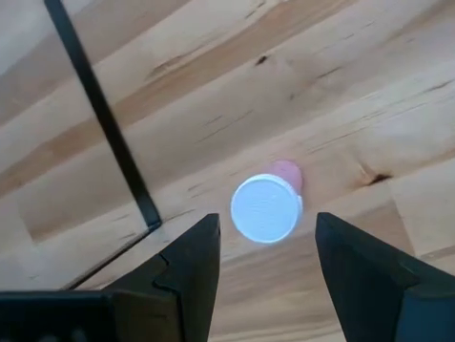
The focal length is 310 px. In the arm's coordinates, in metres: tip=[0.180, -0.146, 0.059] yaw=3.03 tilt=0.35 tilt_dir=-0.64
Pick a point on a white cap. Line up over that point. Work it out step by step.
White cap: pixel (265, 207)
Spot straight below the gripper: (279, 215)
Error right in the picture ≈ -0.006 m
Error up in the picture ≈ 0.003 m
Picture right, in the arm's axes = (cos(yaw), sin(yaw)) = (cos(3.03), sin(3.03)) = (-0.994, 0.111)
Picture up, in the arm's axes = (-sin(yaw), cos(yaw)) = (-0.111, -0.994)
Move = error right × picture right + error up × picture up = -0.006 × (-0.994, 0.111) + 0.003 × (-0.111, -0.994) = (0.006, -0.004) m
New position = tip + move = (0.180, -0.146) + (0.006, -0.004) = (0.186, -0.150) m
Distance to move = √(0.006² + (-0.004)²) = 0.007 m
Already lined up (within 0.02 m)? 0.007 < 0.02, so yes
